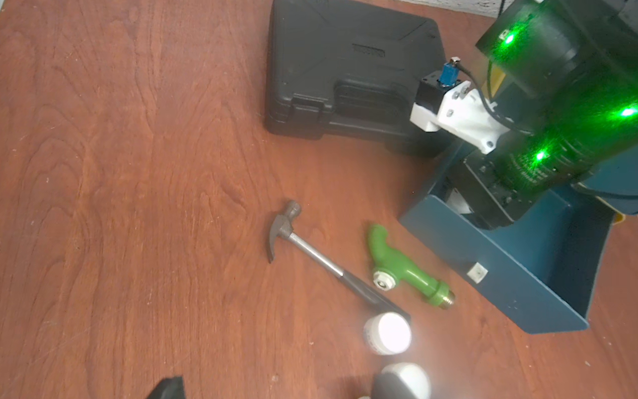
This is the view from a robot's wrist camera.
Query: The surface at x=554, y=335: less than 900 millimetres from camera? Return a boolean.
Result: true
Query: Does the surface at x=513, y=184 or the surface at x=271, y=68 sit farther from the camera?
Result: surface at x=271, y=68
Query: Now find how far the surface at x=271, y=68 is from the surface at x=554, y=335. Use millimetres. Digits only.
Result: 426
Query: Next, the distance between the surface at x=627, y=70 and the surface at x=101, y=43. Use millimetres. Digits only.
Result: 504
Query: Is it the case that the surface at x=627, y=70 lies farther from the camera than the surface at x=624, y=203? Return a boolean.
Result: false
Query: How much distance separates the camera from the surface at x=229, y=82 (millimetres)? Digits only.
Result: 422
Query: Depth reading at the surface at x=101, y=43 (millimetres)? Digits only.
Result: 390
